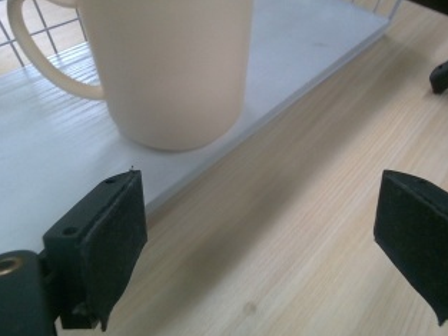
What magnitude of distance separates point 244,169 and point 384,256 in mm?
95

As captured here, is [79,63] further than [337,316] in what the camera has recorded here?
Yes

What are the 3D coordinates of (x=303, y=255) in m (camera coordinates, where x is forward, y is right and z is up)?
(0.168, 0.044, -0.047)

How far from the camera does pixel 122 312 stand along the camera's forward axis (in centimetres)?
14.5

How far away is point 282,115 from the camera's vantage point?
235 mm

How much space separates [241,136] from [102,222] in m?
0.141

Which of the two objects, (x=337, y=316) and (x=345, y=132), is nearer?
(x=337, y=316)

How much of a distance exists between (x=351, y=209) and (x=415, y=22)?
27.7 centimetres

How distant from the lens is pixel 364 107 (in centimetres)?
24.6

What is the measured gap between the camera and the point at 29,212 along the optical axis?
6.21 inches

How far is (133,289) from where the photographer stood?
15.2cm

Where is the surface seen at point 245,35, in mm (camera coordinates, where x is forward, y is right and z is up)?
(156, 11, 67)

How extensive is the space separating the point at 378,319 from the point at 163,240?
115mm

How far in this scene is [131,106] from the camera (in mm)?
161

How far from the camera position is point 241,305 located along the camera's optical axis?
0.493 ft

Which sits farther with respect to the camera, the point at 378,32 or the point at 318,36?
the point at 378,32

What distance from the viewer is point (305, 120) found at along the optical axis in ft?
0.764
